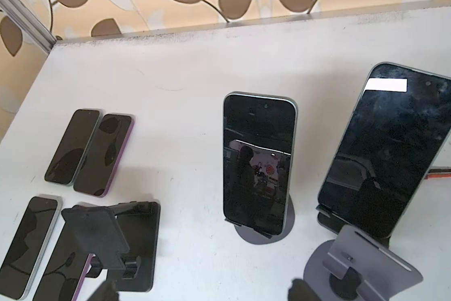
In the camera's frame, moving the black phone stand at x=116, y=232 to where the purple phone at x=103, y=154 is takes 8.0 centimetres to the left, 7.5 centimetres up and 18.0 centimetres forward.
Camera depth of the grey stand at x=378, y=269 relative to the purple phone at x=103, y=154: closer.
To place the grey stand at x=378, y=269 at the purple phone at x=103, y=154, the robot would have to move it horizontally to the left in the image.
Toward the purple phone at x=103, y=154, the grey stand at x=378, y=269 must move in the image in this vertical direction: up.
